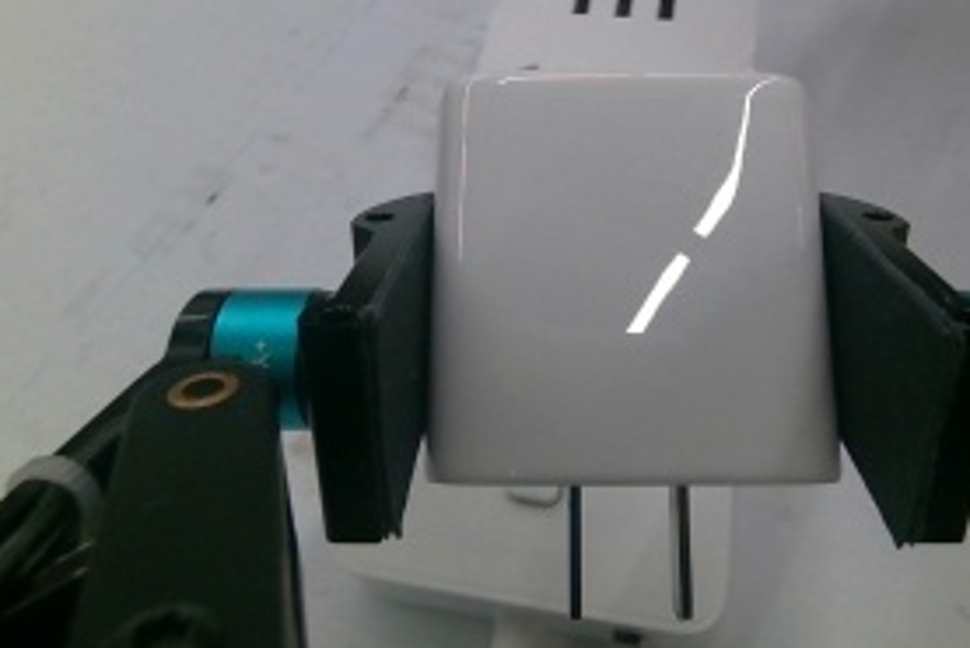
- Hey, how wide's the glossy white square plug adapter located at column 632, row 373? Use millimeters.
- Approximately 41 mm.
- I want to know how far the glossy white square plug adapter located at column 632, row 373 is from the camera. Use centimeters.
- Approximately 7.8 cm.
